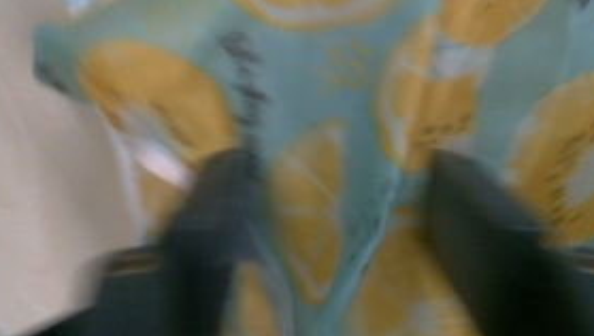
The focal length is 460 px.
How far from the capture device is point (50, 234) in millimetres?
175

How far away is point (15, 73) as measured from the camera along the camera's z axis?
20.4cm

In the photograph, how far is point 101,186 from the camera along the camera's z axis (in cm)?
18.6

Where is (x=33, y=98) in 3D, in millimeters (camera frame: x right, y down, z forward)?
(-116, -30, 199)

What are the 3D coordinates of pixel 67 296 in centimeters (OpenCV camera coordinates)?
(-8.3, 4.6, 16.7)

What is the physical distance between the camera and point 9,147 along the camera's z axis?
0.618 feet

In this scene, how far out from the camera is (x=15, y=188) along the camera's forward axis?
0.595 feet

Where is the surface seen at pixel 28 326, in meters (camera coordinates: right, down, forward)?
(-0.093, 0.055, 0.161)

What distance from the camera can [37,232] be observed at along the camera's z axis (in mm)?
175

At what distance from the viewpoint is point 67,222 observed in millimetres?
178

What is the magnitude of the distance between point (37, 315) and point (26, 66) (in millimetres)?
112

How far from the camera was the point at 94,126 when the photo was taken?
197 mm

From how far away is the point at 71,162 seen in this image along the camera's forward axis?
189 mm
